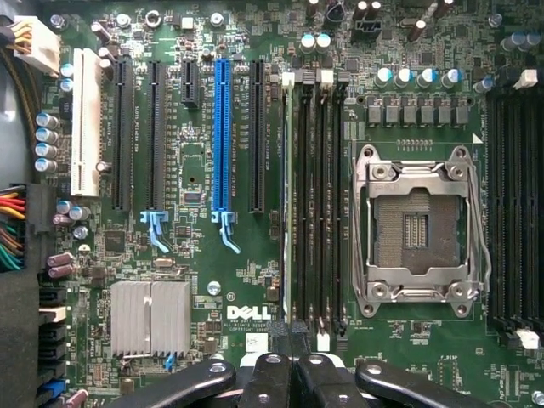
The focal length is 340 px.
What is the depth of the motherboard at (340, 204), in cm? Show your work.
Actual size ≈ 29.0 cm
Opposite edges: (56, 204), (537, 204)
Size in pixels = 537 - 56 = 481 px
Distance from the camera = focal length × actual size / size in pixels = 340 × 29.0 / 481 = 20.5 cm
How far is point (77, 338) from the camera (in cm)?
20.5
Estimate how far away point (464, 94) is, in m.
0.205
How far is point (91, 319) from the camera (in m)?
0.205
